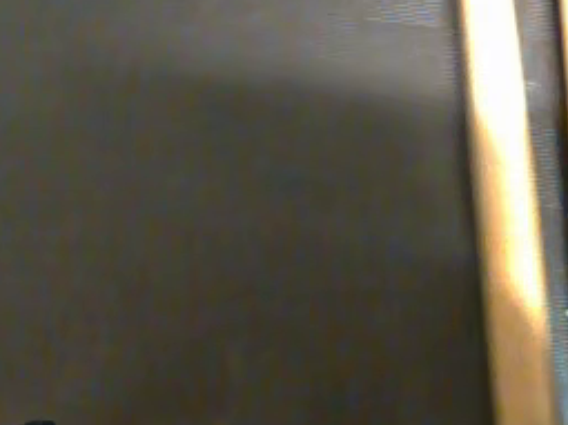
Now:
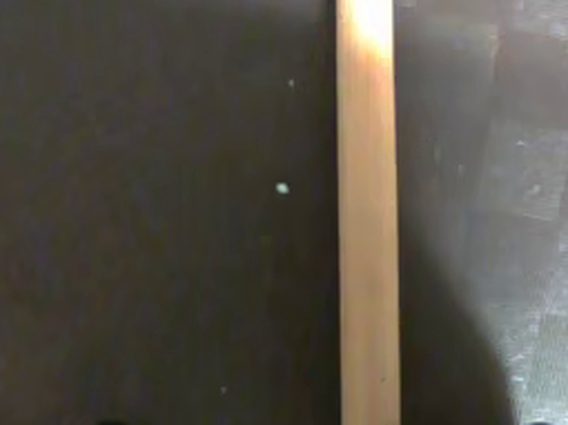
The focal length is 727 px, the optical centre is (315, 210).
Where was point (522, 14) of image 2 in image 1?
out of view
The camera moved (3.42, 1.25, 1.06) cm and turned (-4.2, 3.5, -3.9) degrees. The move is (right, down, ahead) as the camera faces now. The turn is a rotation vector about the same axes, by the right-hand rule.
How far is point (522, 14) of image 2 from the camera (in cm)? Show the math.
Same point in image 1: out of view, so can't triangulate
Depth by eye: about 9.8 cm
